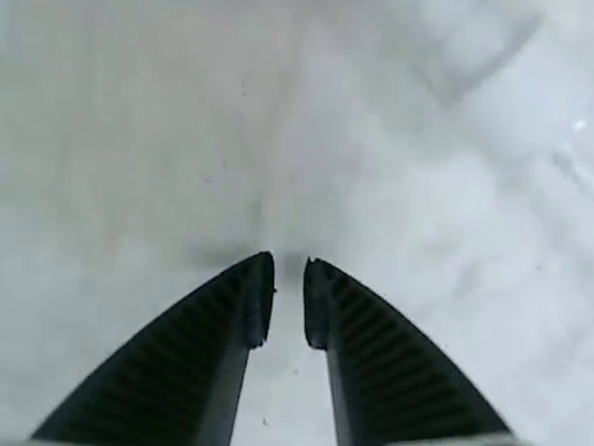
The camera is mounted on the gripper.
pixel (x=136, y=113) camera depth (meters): 0.124
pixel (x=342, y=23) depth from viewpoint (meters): 0.119
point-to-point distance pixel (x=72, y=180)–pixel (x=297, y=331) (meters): 0.062
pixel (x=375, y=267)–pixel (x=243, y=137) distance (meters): 0.043
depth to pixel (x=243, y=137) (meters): 0.126
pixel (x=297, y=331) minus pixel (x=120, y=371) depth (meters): 0.041
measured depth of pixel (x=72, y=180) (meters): 0.129
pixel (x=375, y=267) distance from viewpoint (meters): 0.135
